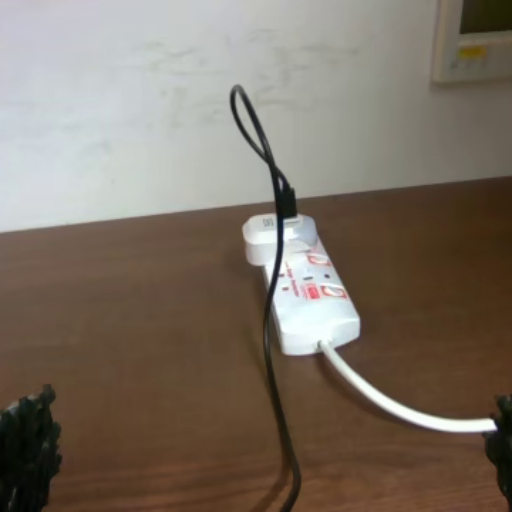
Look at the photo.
The separation between the fingertips and the socket at [306, 292] measures 29.7 centimeters.
